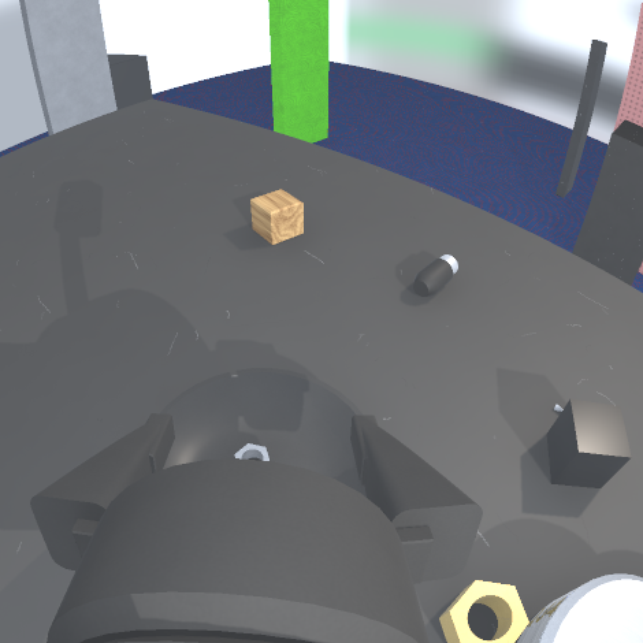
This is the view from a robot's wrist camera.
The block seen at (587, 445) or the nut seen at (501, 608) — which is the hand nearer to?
the nut
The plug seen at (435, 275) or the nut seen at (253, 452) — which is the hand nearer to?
the nut
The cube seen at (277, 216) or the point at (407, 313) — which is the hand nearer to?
the point at (407, 313)
